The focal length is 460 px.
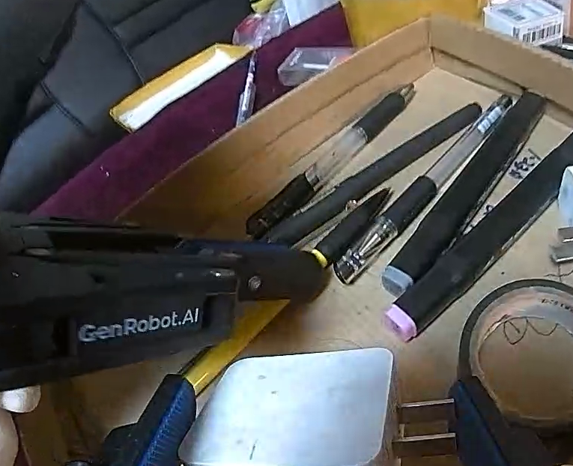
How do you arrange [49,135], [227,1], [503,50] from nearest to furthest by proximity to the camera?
[503,50], [49,135], [227,1]

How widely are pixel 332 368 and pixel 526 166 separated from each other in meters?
0.154

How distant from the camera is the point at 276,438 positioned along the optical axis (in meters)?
0.098

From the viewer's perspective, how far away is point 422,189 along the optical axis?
20.4cm

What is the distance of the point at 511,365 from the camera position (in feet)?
0.486

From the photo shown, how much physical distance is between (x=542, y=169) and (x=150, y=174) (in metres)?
0.236

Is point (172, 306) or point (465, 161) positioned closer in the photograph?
point (172, 306)

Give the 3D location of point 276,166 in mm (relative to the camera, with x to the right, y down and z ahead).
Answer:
(-6, -36, 252)

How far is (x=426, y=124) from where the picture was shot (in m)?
0.243

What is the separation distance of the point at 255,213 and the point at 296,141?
0.170 ft

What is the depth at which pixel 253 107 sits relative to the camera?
1.030 ft

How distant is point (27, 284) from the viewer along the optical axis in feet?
0.278

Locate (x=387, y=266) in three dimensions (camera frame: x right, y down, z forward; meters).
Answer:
(0.039, 0.013, 0.177)

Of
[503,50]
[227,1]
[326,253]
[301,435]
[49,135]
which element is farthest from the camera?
[227,1]

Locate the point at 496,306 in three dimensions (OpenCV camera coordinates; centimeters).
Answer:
(7.4, 2.6, 14.9)

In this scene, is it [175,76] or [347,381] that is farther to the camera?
[175,76]

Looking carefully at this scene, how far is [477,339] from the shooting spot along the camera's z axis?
0.483ft

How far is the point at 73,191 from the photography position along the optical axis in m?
0.321

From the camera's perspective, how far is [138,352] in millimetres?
99

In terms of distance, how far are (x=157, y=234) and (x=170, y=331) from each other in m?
0.081

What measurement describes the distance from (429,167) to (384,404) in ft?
0.489

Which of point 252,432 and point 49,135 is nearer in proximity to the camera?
point 252,432

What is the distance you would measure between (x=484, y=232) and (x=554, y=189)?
44mm
